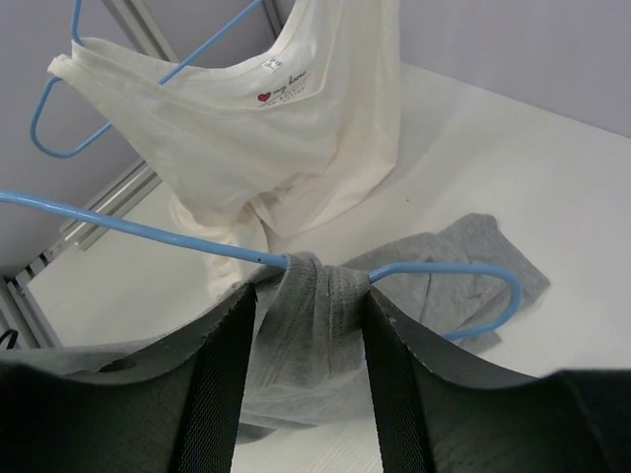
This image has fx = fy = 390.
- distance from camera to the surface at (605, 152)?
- 49.4 cm
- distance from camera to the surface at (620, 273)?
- 41.9 cm
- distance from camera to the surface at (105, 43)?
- 26.6 cm
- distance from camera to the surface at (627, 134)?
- 49.3 cm
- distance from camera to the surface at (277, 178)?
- 49.8 cm
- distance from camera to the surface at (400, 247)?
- 49.4 cm
